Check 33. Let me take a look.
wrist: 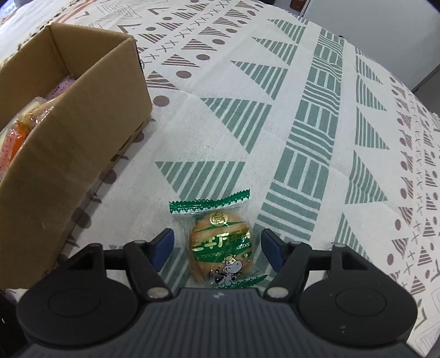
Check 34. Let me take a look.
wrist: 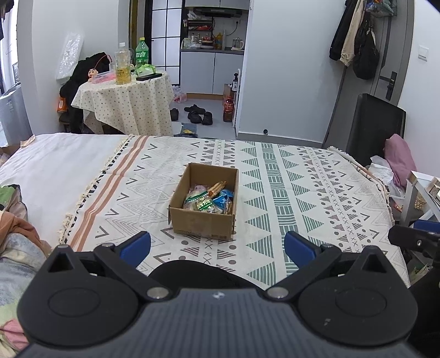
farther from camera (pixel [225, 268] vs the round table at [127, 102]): The round table at [127, 102].
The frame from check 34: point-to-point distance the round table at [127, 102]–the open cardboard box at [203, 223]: 77.9 cm.
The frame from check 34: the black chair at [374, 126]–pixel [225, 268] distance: 99.9 cm.
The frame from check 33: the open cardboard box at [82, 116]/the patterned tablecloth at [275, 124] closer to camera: The open cardboard box.
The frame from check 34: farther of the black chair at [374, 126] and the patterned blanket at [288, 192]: The black chair.
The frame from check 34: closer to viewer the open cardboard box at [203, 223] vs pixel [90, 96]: The open cardboard box at [203, 223].
